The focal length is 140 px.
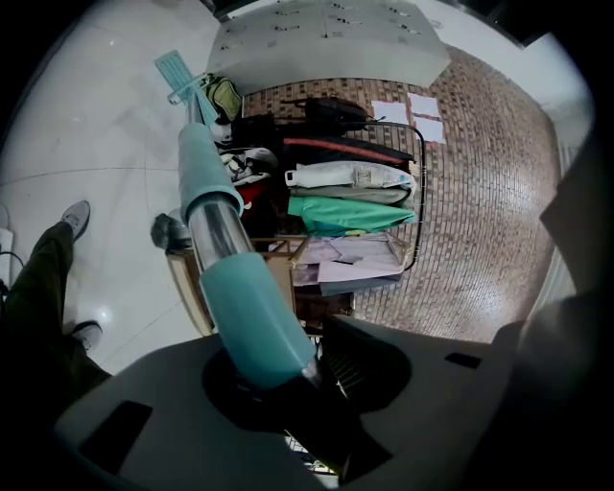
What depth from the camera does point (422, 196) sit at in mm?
775

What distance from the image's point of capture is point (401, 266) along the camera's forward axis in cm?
75.0

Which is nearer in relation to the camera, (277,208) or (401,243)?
(401,243)

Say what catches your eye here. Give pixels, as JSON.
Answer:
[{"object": "mop pole", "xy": [216, 225]}]

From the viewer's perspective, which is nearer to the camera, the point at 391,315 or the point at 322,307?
the point at 322,307

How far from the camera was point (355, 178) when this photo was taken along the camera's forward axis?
0.613 metres

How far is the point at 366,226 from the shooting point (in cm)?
71.8

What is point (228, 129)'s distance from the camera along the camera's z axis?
3.309ft

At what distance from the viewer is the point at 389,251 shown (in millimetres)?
886

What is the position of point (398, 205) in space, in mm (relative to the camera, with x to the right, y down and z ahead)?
(461, -199, 647)

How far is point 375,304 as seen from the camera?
4.183ft

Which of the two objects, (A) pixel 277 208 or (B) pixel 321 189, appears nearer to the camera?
(B) pixel 321 189

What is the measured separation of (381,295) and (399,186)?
1.022 m

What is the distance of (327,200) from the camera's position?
0.648 m

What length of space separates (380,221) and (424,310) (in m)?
1.313

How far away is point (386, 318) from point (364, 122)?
5.601ft

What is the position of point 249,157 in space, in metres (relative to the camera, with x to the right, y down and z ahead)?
(-0.334, -0.513, 0.744)

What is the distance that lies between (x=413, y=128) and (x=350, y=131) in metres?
0.454
